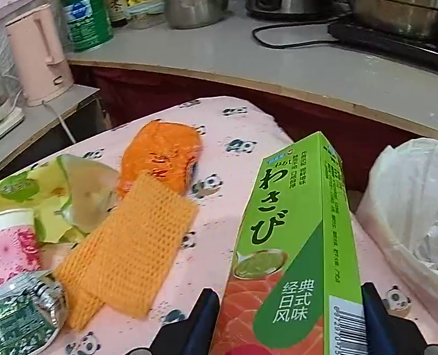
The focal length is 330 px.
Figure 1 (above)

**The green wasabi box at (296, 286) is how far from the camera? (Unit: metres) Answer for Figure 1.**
Approximately 0.102 meters.

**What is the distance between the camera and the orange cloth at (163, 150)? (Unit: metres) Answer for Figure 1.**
Approximately 0.395 meters.

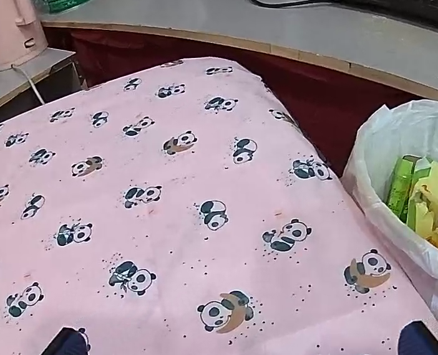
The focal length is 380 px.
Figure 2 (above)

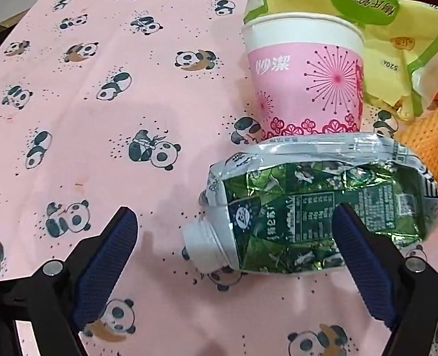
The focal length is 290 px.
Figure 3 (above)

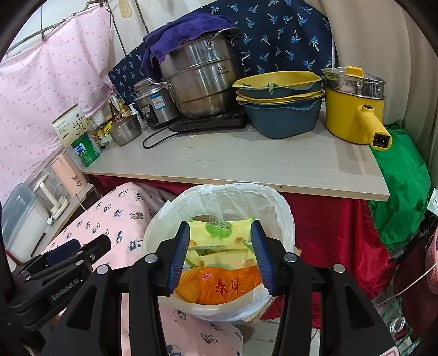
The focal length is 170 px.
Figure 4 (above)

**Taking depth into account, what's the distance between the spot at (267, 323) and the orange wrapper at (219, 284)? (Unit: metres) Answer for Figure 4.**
Approximately 0.711 meters.

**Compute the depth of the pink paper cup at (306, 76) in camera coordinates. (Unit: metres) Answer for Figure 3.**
Approximately 0.150 meters.

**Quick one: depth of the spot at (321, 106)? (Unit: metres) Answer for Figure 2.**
Approximately 0.620 meters.

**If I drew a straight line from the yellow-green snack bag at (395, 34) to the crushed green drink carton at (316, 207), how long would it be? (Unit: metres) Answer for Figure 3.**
Approximately 0.144 meters.

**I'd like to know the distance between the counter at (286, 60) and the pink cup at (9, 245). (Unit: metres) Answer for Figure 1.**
Approximately 0.504 meters.

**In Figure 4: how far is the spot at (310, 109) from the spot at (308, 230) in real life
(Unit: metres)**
Approximately 0.338 meters.

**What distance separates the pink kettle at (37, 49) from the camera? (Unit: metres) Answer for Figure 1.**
Approximately 0.679 meters.

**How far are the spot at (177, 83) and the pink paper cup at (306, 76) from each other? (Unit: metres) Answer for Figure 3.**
Approximately 0.108 meters.

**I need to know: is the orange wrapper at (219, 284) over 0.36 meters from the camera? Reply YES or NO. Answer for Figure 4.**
NO.

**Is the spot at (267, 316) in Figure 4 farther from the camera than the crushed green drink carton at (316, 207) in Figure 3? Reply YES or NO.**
YES.

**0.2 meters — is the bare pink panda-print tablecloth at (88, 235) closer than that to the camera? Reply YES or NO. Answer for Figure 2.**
NO.

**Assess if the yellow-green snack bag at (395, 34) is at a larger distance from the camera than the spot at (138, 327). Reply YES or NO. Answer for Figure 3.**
YES.

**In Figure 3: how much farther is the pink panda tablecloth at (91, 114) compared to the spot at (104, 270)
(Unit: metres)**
Approximately 0.115 meters.

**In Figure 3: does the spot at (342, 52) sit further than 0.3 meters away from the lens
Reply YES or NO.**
NO.

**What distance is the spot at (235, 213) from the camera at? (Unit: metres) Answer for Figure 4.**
Approximately 0.361 meters.

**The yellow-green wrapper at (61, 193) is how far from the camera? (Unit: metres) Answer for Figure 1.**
Approximately 0.322 meters.

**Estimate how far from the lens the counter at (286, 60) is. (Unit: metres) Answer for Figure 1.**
Approximately 0.545 meters.

